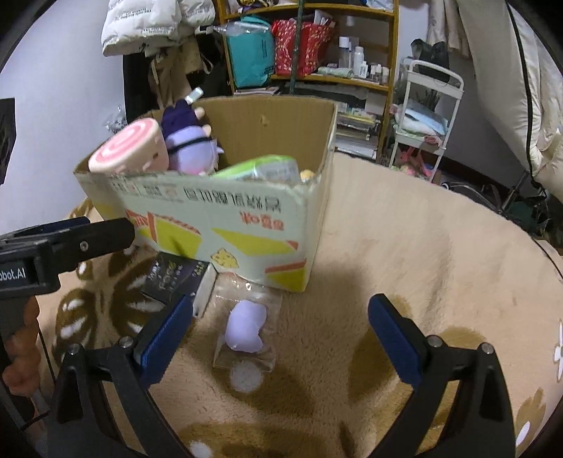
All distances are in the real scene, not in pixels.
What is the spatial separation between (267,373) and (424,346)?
0.125 metres

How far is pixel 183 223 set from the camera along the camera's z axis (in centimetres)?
14.1

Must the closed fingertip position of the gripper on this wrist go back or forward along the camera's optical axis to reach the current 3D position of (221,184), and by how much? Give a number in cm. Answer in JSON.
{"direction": "back", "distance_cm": 2.6}

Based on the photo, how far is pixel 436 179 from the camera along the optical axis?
887 mm

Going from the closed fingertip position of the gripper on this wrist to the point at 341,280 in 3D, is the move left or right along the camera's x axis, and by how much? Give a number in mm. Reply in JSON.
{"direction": "right", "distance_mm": 54}

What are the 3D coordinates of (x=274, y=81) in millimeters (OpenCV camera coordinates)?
(-27, -658, 775)

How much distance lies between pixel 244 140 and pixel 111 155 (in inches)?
5.92

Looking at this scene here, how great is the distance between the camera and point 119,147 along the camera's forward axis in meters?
0.138

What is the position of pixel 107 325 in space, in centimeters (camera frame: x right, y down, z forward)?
(-18.7, 9.9, 16.3)

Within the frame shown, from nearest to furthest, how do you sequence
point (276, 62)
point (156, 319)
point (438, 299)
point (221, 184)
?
point (156, 319)
point (221, 184)
point (438, 299)
point (276, 62)

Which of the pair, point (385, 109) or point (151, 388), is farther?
point (385, 109)

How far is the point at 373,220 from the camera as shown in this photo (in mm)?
230

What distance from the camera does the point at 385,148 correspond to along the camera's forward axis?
2.669ft

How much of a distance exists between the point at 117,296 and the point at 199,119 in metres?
0.222

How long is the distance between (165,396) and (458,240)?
351 millimetres

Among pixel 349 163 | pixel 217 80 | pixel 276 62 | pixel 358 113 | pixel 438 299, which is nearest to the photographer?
pixel 438 299

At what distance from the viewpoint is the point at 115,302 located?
18.0 cm

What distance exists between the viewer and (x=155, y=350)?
6.3 cm

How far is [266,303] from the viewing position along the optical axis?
0.582 ft

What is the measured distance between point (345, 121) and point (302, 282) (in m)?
0.869

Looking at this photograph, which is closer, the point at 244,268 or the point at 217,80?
the point at 244,268

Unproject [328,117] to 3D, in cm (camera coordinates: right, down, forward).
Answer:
(4.7, -11.5, 19.0)

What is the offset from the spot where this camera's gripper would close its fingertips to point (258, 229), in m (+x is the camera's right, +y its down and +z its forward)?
(-0.014, -0.039, -0.005)

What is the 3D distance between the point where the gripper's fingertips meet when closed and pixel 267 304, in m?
0.054

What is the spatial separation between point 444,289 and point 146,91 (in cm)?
115.6

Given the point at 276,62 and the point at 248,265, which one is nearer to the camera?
the point at 248,265

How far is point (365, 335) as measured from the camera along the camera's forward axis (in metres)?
0.155
